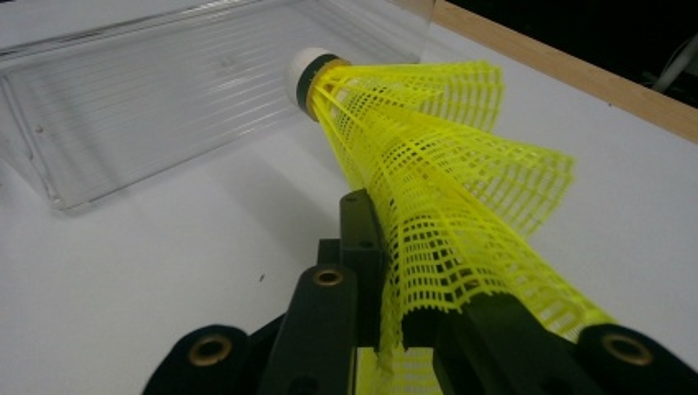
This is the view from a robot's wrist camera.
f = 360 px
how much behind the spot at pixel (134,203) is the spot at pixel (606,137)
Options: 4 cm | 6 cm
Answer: 6 cm
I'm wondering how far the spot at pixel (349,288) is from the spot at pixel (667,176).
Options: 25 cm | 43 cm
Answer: 25 cm
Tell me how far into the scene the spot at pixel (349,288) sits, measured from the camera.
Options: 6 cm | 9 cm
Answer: 6 cm
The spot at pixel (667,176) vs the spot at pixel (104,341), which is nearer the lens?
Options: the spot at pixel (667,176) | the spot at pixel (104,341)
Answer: the spot at pixel (104,341)
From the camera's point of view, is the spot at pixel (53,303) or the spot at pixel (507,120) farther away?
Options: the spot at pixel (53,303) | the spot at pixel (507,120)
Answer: the spot at pixel (507,120)
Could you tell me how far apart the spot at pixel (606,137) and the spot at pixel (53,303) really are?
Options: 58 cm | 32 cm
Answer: 32 cm
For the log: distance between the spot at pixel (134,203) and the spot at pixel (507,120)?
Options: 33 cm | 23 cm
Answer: 23 cm
